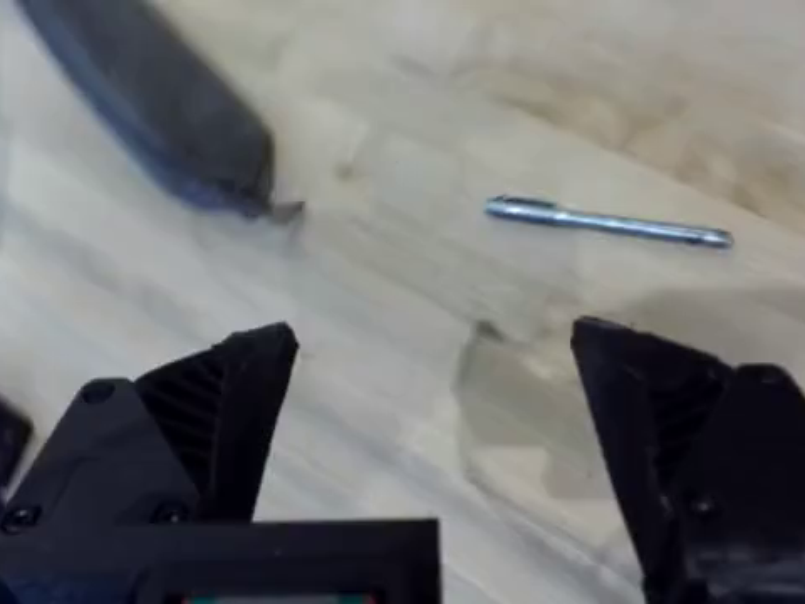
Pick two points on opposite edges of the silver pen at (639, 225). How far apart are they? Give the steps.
Actual size ≈ 14.2 cm
Edge pixels: (486, 204), (732, 239)
Size in pixels = √((732 − 486)² + (239 − 204)²) = 248 px
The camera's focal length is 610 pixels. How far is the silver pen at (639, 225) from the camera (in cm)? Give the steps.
Distance from the camera = focal length × actual size ÷ size in pixels = 610 × 14.2 ÷ 248 = 34.9 cm
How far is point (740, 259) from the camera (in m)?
0.351
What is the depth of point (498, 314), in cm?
38.9
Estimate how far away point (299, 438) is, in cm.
42.7
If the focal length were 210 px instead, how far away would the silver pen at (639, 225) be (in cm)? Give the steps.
Distance from the camera = focal length × actual size ÷ size in pixels = 210 × 14.2 ÷ 248 = 12.0 cm
